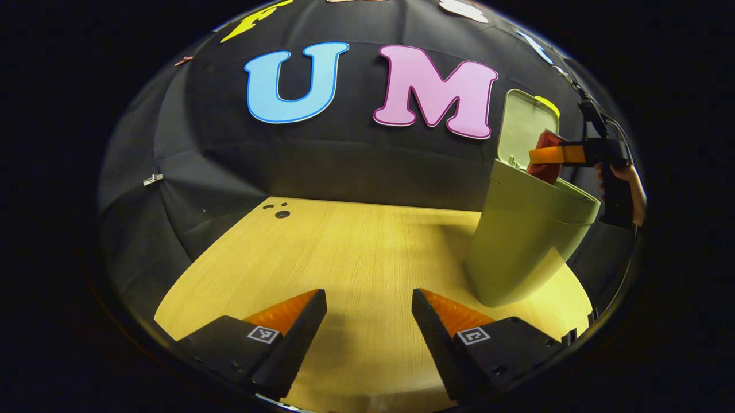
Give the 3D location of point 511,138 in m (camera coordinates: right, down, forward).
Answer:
(0.297, -0.173, 0.265)

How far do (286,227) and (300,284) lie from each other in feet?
0.806

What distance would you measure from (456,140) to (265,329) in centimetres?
59.5

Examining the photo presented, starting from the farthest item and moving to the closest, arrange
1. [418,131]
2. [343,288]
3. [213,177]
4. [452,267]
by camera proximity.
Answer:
1. [213,177]
2. [418,131]
3. [452,267]
4. [343,288]

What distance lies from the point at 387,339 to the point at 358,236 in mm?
327

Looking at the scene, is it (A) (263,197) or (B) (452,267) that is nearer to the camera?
(B) (452,267)

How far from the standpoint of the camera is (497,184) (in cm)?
26.7

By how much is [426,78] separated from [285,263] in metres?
0.659

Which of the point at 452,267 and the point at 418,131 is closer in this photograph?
the point at 452,267

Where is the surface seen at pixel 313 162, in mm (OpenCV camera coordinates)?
(-174, -180, 546)

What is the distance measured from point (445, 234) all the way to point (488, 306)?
0.961ft

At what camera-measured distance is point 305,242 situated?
467mm

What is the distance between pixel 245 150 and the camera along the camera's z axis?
0.501m

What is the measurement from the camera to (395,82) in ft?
1.228

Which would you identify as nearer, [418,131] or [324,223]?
[418,131]

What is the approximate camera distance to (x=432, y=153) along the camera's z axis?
0.499m

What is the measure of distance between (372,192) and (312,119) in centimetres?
32.9

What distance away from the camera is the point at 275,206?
0.641 metres

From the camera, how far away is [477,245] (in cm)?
34.8

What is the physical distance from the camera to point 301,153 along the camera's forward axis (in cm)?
52.5

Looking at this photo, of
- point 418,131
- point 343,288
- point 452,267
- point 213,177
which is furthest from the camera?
point 213,177

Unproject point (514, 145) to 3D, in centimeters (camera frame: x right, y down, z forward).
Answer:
(31.0, -16.0, 27.3)

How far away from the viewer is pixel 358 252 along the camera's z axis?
448 mm
